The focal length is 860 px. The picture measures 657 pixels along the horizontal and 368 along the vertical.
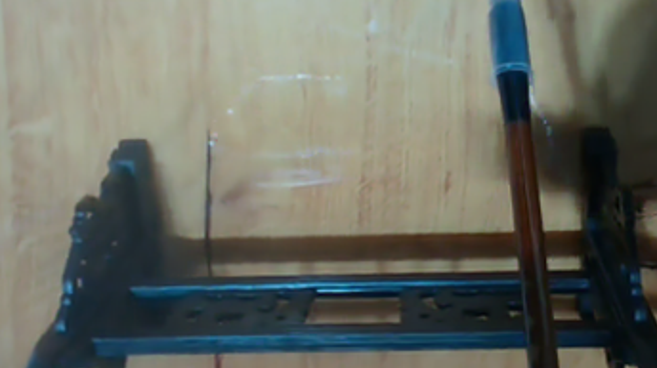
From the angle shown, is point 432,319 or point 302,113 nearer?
point 432,319

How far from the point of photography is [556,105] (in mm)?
436

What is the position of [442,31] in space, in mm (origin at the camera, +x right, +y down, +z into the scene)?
(56, -75, 430)

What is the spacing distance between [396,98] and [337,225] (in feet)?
0.26

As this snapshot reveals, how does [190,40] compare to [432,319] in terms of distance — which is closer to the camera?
[432,319]

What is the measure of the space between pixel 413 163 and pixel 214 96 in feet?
0.35

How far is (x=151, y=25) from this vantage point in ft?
1.46

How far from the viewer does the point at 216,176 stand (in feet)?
1.54

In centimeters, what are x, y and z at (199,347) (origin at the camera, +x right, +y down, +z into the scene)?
(-5.4, 6.8, 36.2)

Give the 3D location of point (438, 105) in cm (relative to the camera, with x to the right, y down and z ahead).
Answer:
(5.6, -4.0, 44.3)

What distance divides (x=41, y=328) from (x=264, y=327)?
0.20 meters

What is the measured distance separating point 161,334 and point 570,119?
0.748ft

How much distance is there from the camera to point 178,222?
0.48 m

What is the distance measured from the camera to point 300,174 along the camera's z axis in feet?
1.52

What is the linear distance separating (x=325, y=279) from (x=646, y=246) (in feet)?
0.60

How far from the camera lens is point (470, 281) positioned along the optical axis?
394 millimetres

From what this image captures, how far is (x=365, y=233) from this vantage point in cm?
47.2

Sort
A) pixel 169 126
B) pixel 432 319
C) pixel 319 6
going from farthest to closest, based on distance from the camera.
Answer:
1. pixel 169 126
2. pixel 319 6
3. pixel 432 319

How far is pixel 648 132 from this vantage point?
17.16 inches

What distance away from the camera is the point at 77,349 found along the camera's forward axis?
36.5 cm

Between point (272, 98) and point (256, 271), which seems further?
point (256, 271)

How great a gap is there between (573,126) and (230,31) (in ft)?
0.59

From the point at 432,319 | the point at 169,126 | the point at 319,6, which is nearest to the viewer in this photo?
the point at 432,319
